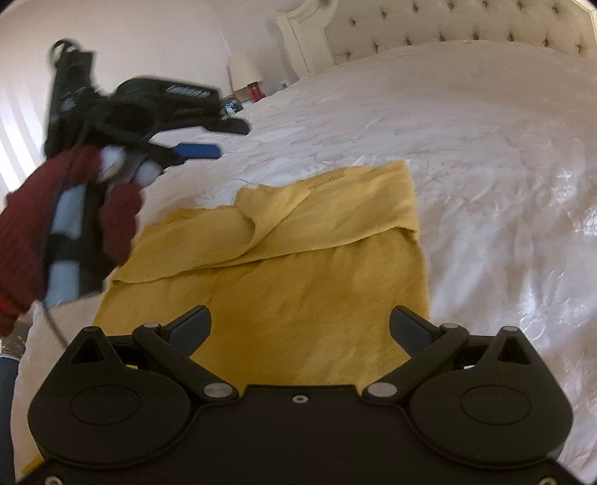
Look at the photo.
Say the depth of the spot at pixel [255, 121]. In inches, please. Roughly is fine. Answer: 31 inches.
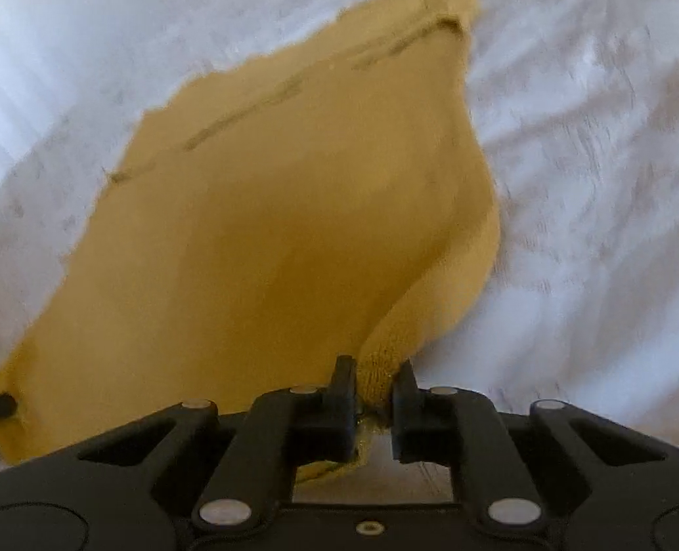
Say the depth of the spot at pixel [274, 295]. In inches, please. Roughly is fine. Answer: 9 inches.
